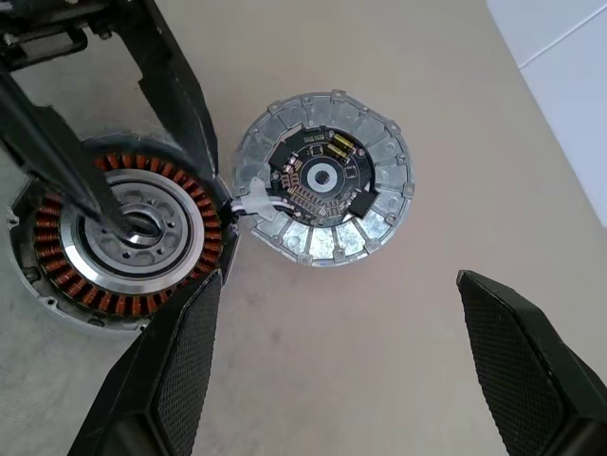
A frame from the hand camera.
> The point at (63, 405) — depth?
150 mm
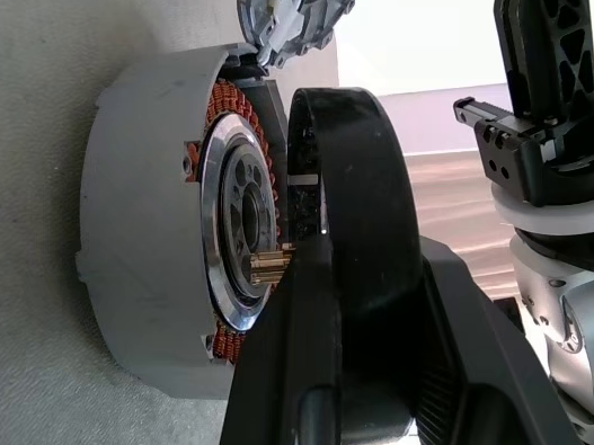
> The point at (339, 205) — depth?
74 mm
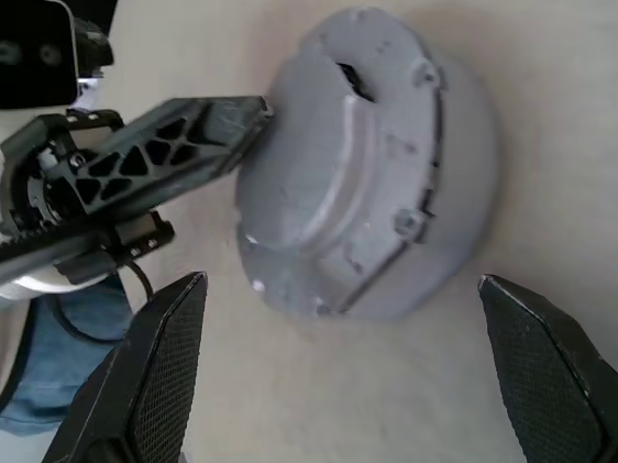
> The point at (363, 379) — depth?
142 mm
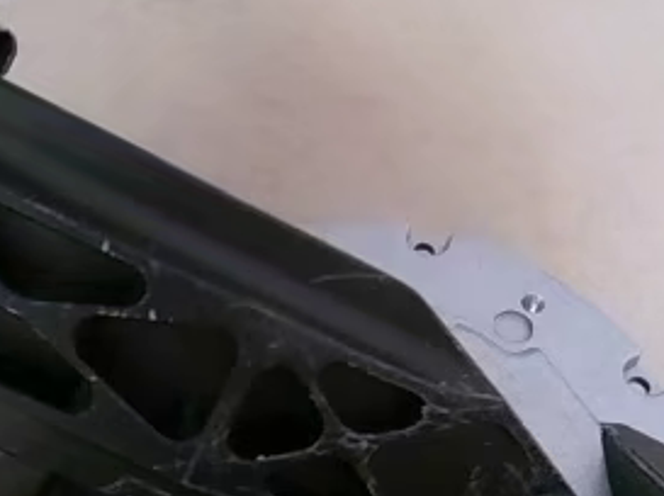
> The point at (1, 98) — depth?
73 mm
